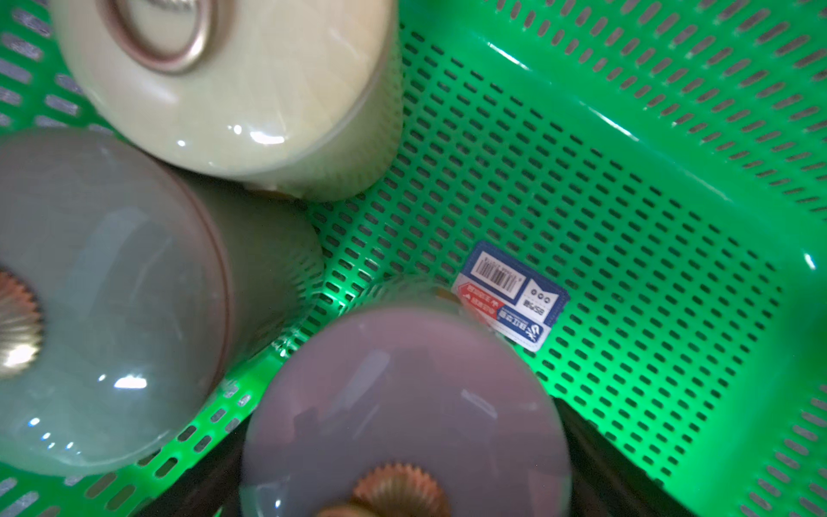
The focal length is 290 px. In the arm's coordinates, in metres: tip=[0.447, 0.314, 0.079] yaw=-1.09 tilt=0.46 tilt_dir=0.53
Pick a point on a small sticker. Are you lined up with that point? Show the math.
Small sticker: at (515, 298)
Spot straight below the gripper: (412, 356)
Offset right in the image ≈ 0.054 m
Offset up in the image ≈ 0.029 m
Image right, in the arm's axes = (cos(yaw), sin(yaw)) = (cos(-1.09), sin(-1.09)) = (0.462, -0.887)
Image up, in the arm's axes = (-sin(yaw), cos(yaw)) = (0.887, 0.462)
Move = offset right * image right + offset up * image up = 0.054 * (0.462, -0.887) + 0.029 * (0.887, 0.462) = (0.051, -0.035) m
Goal = tip + move = (0.447, 0.314) + (0.051, -0.035) = (0.498, 0.279) m
Length of the move = sqrt(0.051^2 + (-0.035)^2) = 0.062 m
Lined up (within 0.02 m)? 0.062 >= 0.02, so no
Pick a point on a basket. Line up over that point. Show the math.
Basket: at (616, 137)
Spot straight below the gripper: (412, 356)
Offset right in the image ≈ 0.102 m
Offset up in the image ≈ 0.106 m
Image right, in the arm's axes = (cos(yaw), sin(yaw)) = (cos(-1.09), sin(-1.09)) = (0.462, -0.887)
Image up, in the arm's axes = (-sin(yaw), cos(yaw)) = (0.887, 0.462)
Move = offset right * image right + offset up * image up = 0.102 * (0.462, -0.887) + 0.106 * (0.887, 0.462) = (0.141, -0.042) m
Goal = tip + move = (0.447, 0.314) + (0.141, -0.042) = (0.588, 0.272) m
Length of the move = sqrt(0.141^2 + (-0.042)^2) = 0.147 m
Lined up before the move (within 0.02 m)? 0.147 >= 0.02, so no
